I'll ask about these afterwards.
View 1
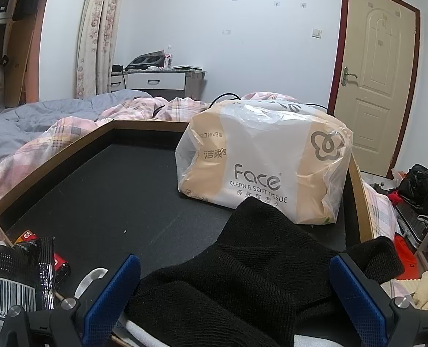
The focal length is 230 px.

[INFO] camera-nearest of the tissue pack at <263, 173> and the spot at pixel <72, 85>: the tissue pack at <263, 173>
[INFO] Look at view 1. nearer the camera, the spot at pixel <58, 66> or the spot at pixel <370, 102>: the spot at pixel <58, 66>
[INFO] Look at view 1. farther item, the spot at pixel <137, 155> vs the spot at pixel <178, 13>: the spot at pixel <178, 13>
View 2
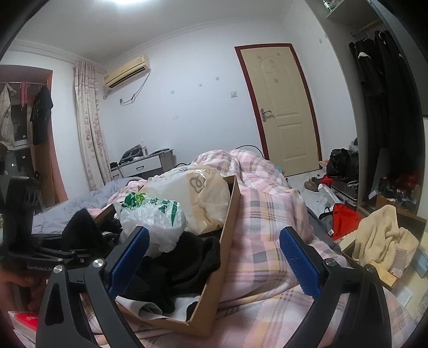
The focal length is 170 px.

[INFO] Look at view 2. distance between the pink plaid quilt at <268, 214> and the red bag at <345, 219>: 0.89m
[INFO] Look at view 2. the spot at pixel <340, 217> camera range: 0.73m
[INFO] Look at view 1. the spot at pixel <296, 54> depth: 1.68m
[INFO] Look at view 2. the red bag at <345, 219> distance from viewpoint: 0.70m
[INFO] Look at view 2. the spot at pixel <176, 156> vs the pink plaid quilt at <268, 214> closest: the pink plaid quilt at <268, 214>
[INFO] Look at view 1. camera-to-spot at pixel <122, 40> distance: 1.85m
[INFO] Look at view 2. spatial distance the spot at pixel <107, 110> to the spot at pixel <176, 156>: 1.37m
